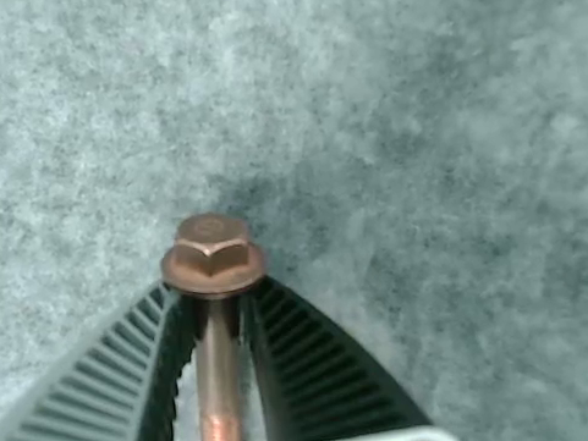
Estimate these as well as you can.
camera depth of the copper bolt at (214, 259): 11 cm
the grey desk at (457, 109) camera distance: 13 cm
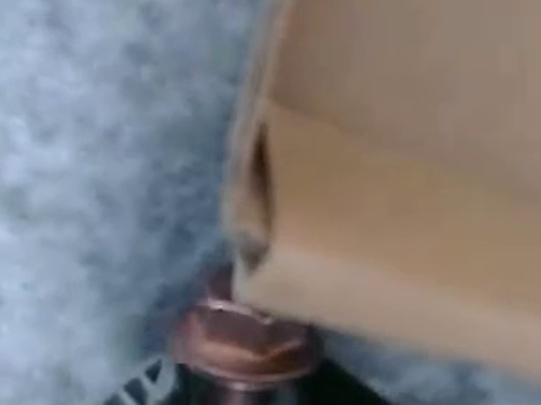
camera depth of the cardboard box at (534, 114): 11 cm
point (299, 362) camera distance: 11 cm
